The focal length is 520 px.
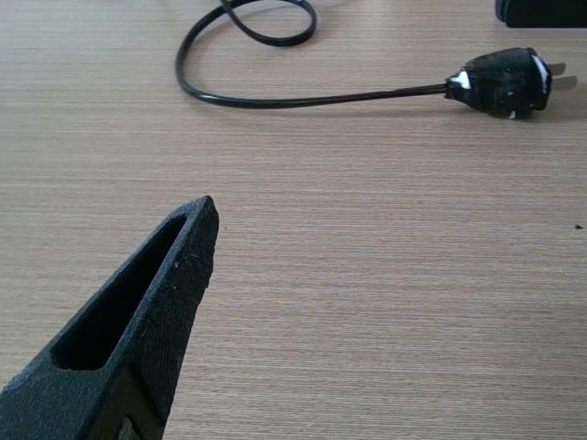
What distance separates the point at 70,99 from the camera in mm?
287

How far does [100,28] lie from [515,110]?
26.0cm

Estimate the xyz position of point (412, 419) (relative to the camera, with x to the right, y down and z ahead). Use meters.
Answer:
(0.033, 0.055, 0.138)

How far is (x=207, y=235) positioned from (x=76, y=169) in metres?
0.151

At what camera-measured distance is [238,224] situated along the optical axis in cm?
20.4

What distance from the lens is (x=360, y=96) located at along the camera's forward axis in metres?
0.242

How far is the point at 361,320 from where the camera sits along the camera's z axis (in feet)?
0.536

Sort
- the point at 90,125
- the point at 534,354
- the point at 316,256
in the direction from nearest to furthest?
1. the point at 534,354
2. the point at 316,256
3. the point at 90,125

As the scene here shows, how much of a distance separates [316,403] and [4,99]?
0.242 metres

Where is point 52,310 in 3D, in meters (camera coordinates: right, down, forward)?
(-0.080, 0.031, 0.188)

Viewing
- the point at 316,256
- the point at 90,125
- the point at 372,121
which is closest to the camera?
the point at 316,256

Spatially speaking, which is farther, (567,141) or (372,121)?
(372,121)

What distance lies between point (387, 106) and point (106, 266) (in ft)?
0.461

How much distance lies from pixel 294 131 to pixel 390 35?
0.102 m

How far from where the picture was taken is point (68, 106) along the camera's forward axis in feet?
0.929

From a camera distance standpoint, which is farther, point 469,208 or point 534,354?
point 469,208

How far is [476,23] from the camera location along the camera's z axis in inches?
11.63

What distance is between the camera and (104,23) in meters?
0.348

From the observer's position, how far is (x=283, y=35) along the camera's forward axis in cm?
31.1

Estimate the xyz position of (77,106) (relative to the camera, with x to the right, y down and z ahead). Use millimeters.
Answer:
(-107, -57, 282)

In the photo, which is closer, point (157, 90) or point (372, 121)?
point (372, 121)

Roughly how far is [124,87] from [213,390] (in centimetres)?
19.0

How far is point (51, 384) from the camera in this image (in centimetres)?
7.4
